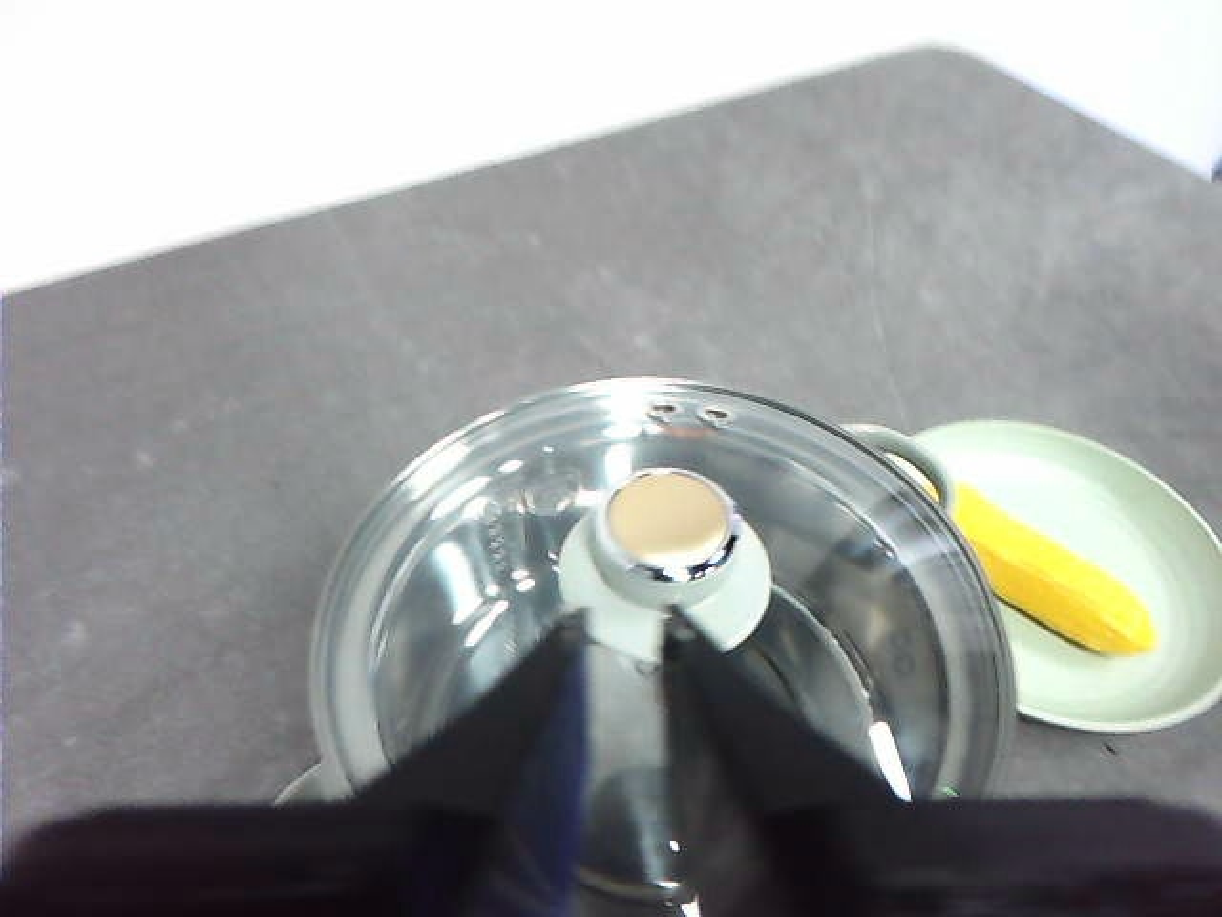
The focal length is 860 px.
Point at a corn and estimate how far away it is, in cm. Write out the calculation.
Position in the image: (1037, 574)
Edge pixels: (1026, 612), (1065, 549)
Span in the image = √((1065 − 1026)² + (612 − 549)²) = 74 px
True span ≈ 3.8 cm
Depth = focal length × true span / span in the image = 860 × 3.8 / 74 = 44.2 cm
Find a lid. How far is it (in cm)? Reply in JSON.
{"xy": [621, 497], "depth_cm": 27.3}
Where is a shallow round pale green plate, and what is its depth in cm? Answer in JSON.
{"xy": [1054, 478], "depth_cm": 53.3}
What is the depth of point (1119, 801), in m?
0.057
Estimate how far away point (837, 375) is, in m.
0.608
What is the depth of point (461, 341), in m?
0.628
